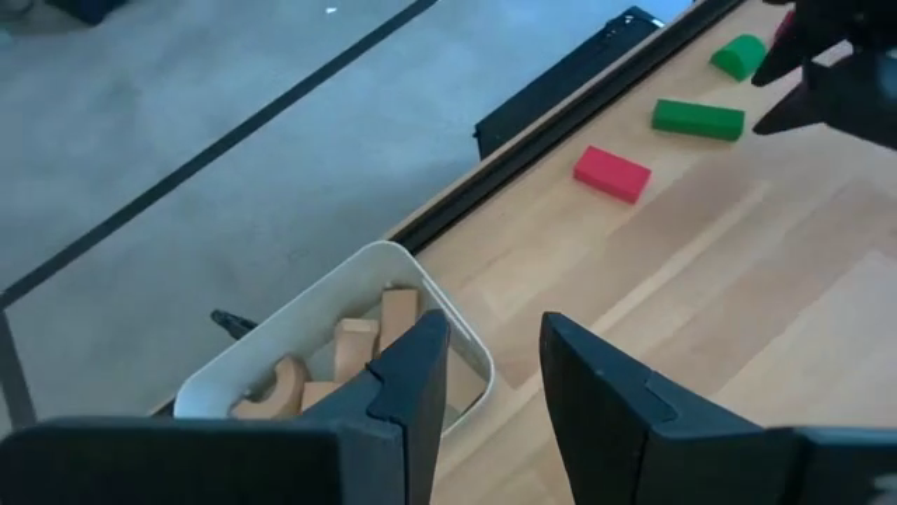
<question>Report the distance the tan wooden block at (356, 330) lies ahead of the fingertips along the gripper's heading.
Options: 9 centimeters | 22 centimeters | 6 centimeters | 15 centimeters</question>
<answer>22 centimeters</answer>
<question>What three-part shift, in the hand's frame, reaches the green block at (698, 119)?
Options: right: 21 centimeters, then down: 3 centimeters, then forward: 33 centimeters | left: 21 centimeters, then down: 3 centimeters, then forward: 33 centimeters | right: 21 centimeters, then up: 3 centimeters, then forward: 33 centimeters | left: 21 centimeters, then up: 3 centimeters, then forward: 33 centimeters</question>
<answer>right: 21 centimeters, then up: 3 centimeters, then forward: 33 centimeters</answer>
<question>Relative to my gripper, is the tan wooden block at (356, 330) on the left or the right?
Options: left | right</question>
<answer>left</answer>
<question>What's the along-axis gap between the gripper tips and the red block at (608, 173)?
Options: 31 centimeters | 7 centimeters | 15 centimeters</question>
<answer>31 centimeters</answer>
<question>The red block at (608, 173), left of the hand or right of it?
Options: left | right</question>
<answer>right</answer>
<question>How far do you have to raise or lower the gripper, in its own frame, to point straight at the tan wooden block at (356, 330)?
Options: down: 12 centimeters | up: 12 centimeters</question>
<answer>down: 12 centimeters</answer>
